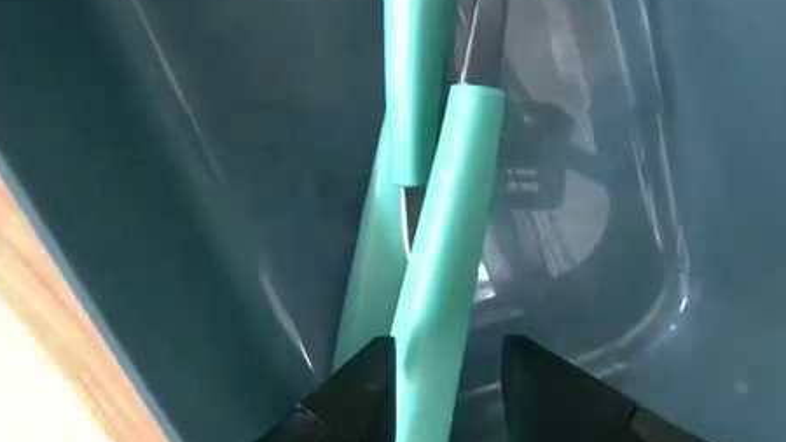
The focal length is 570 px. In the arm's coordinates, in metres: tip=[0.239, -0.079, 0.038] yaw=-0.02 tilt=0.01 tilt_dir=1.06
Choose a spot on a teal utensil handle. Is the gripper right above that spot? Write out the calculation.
Teal utensil handle: at (439, 285)
Where the gripper would land: (453, 358)
Gap right in the image ≈ -0.003 m
Gap up in the image ≈ 0.015 m
Image right, in the arm's axes = (cos(yaw), sin(yaw)) = (cos(-0.02), sin(-0.02)) = (1.000, -0.020)
Image up, in the arm's axes = (-sin(yaw), cos(yaw)) = (0.020, 1.000)
Move = gap right × image right + gap up × image up = -0.003 × (1.000, -0.020) + 0.015 × (0.020, 1.000) = (-0.003, 0.015) m
New position = tip + move = (0.239, -0.079) + (-0.003, 0.015) = (0.236, -0.064) m
Length of the move = √((-0.003)² + 0.015²) = 0.015 m
Lined up (within 0.02 m)? 0.015 < 0.02, so yes
